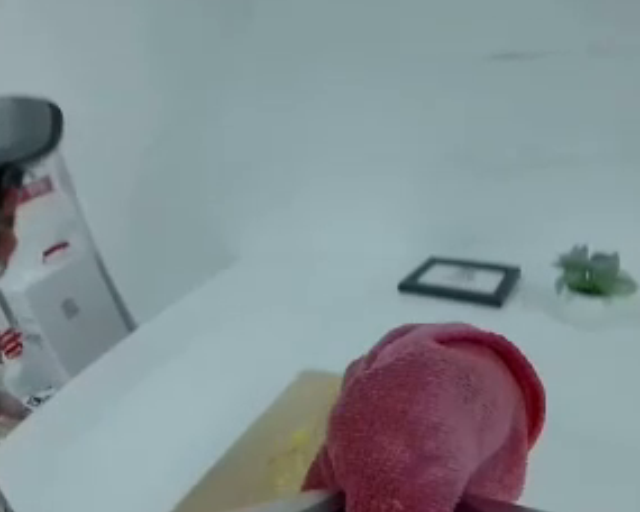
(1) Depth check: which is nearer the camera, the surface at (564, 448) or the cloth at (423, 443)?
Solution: The cloth at (423, 443)
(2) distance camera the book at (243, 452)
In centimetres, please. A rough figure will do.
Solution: 21 cm
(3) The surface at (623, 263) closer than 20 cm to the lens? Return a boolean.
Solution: False
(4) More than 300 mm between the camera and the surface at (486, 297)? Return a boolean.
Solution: True
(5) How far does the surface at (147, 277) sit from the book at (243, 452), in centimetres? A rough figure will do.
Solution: 96 cm
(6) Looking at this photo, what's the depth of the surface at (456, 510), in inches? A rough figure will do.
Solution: 3 in
